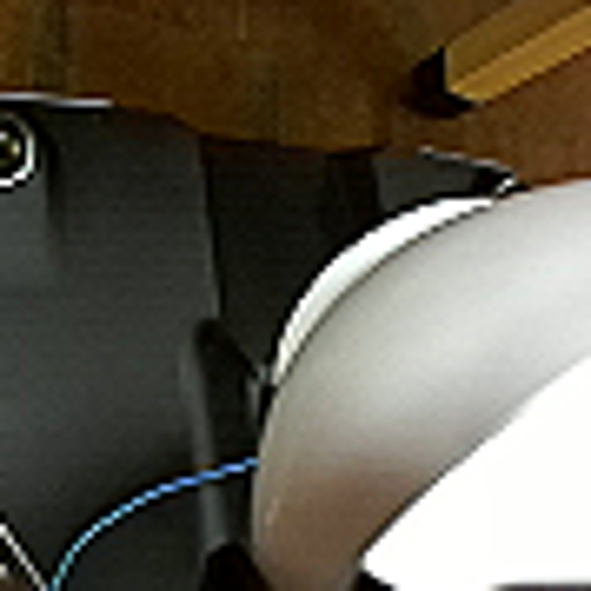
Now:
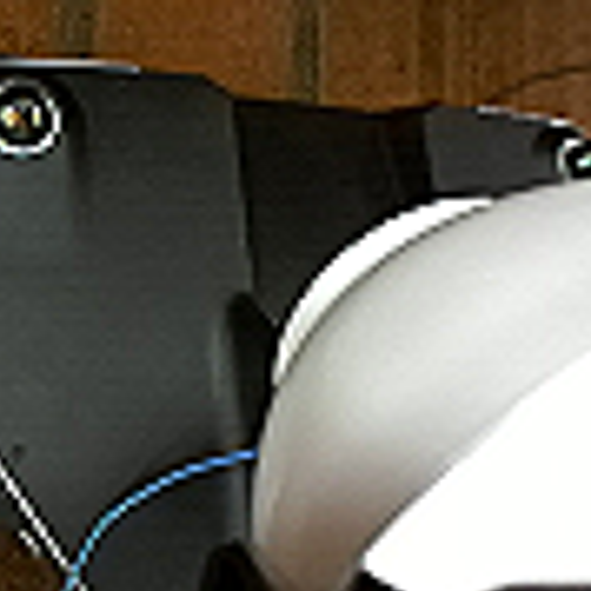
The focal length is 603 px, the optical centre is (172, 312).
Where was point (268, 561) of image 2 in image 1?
on the gripper
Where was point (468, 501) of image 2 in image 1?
moved
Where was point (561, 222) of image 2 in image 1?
on the gripper
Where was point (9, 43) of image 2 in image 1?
out of view
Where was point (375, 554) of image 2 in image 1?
on the gripper
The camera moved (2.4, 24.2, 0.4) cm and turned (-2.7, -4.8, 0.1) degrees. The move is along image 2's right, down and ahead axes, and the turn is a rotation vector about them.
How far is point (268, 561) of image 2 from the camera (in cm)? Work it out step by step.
In image 1: it moves with the camera, so can't triangulate
Estimated depth ≈ 11.8 cm
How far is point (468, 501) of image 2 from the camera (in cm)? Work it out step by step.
In image 1: it moved, so can't triangulate
Estimated depth ≈ 8.5 cm
